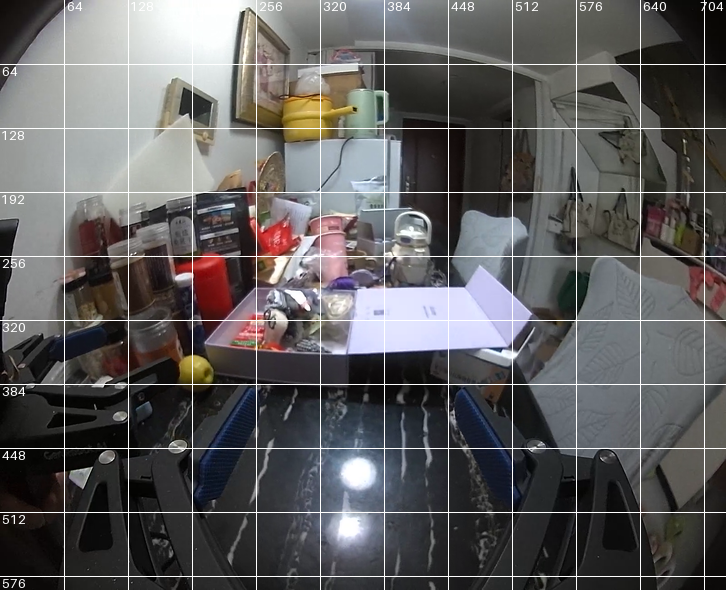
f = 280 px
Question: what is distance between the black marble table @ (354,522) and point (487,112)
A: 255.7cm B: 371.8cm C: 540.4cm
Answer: B

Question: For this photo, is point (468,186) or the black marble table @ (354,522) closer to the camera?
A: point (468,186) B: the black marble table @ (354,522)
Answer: B

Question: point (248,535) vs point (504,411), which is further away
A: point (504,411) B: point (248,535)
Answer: A

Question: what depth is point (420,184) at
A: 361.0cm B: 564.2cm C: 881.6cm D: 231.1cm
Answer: A

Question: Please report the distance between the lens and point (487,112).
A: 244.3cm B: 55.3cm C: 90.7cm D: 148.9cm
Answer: A

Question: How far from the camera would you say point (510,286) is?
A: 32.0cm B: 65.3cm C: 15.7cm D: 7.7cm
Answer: B

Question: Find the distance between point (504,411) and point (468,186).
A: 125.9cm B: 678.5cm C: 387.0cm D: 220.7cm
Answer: C

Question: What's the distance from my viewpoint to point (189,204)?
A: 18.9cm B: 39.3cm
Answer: B

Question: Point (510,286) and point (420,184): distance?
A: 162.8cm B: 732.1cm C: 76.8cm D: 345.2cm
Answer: D

